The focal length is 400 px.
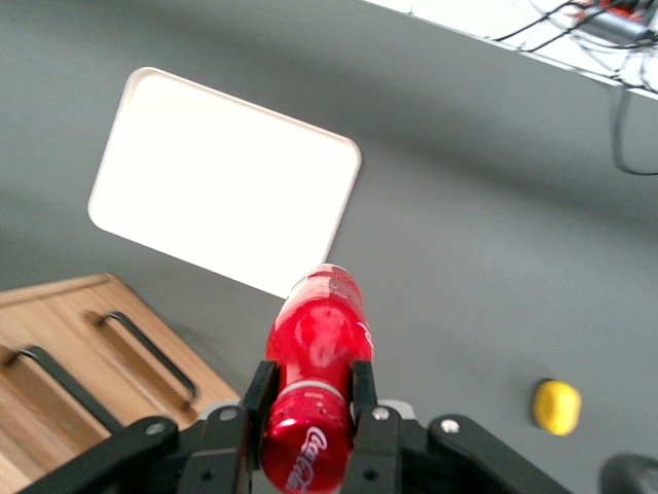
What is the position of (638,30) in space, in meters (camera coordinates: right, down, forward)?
(0.453, -0.322, 0.584)

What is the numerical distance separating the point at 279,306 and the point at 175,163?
0.28m

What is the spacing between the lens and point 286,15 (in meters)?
0.60

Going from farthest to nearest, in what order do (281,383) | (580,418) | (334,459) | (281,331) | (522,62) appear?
1. (580,418)
2. (522,62)
3. (281,331)
4. (281,383)
5. (334,459)

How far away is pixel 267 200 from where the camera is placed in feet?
2.04

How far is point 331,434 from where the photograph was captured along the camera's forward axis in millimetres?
111

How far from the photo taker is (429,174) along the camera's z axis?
2.008ft

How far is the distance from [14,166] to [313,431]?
2.461 ft

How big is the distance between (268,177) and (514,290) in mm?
425

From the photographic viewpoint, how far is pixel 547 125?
1.970ft

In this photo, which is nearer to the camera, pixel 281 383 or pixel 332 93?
pixel 281 383

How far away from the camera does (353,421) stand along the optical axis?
12.2 cm

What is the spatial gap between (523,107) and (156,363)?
652mm

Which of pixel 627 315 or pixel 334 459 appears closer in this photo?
pixel 334 459

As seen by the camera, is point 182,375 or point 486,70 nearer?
point 182,375

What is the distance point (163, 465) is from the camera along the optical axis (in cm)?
9.8

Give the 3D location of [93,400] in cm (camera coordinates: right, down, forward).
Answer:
(-24.8, 15.8, 40.4)

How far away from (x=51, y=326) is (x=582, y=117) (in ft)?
2.57

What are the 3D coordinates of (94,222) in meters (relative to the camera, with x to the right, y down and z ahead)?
(-0.387, -0.040, 0.635)

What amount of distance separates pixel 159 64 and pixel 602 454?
3.090 feet

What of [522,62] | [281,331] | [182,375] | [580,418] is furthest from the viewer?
[580,418]

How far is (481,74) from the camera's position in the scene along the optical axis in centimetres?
59.8

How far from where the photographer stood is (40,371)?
40.1 cm
